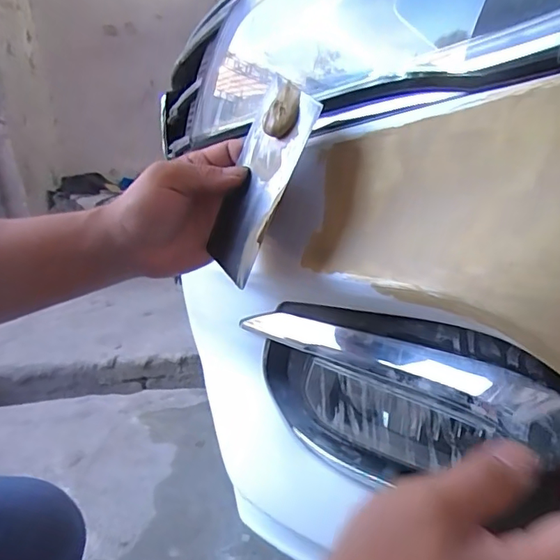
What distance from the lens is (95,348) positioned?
1610mm

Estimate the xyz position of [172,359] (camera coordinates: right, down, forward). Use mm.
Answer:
(-327, 242, 1521)

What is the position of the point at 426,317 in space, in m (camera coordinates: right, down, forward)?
(0.085, 0.022, 0.289)

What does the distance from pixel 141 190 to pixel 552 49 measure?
25.3 cm

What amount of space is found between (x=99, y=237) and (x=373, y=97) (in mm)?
211

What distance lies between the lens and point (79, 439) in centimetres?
108.4

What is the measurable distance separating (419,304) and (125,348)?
1.46m

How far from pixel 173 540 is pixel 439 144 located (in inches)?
28.56

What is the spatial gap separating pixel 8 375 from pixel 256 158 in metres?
1.51

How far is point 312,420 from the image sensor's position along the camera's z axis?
45.3 cm

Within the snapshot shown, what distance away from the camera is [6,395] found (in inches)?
60.05

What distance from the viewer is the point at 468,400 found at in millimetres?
288

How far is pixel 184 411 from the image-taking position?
115.4 cm

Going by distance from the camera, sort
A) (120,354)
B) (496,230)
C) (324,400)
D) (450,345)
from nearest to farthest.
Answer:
1. (496,230)
2. (450,345)
3. (324,400)
4. (120,354)

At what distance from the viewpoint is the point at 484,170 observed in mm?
257

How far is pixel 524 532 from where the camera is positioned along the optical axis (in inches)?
7.81

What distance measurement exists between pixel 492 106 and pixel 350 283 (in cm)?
12.7

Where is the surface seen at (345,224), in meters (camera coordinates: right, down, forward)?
(0.043, -0.037, 0.330)

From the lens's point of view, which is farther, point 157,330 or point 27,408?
point 157,330

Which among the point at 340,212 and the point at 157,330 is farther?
the point at 157,330

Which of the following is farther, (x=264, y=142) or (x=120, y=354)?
(x=120, y=354)

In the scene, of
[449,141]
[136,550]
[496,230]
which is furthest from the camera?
[136,550]

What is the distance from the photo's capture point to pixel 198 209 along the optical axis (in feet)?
1.20
